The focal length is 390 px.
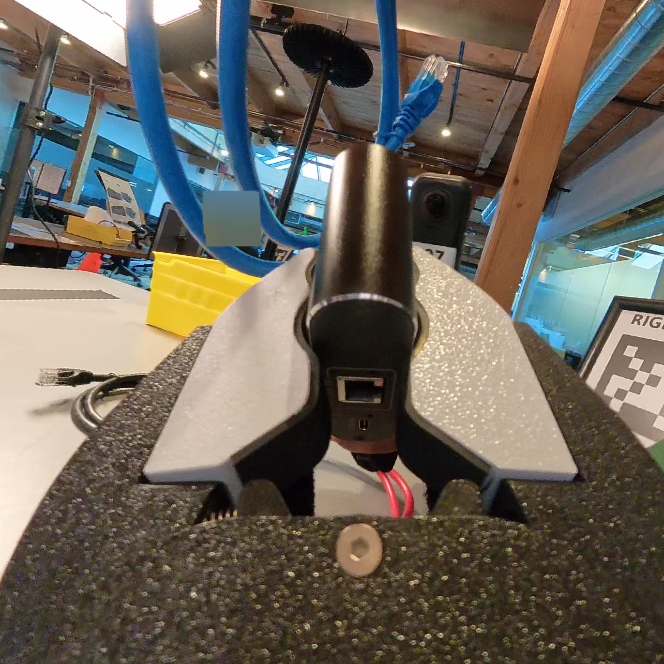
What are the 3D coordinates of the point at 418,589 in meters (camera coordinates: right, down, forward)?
(0.011, 0.029, 0.050)

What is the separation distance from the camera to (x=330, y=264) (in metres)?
0.088

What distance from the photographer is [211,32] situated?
627 millimetres

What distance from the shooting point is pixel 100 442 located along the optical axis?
7.3 cm

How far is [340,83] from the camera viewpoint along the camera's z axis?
5.548ft

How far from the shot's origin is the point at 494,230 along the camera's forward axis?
5.521 feet

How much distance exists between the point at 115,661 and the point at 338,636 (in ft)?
0.076

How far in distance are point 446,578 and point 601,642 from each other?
0.055ft

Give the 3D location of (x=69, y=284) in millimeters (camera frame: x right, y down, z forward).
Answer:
(-433, -93, 687)

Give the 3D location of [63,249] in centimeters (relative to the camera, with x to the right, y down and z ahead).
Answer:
(-130.8, -44.9, 200.4)

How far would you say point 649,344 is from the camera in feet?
1.972

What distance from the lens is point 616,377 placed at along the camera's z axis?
0.632m

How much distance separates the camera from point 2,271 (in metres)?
0.648

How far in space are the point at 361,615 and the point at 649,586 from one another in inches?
1.47

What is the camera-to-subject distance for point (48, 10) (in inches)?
23.23
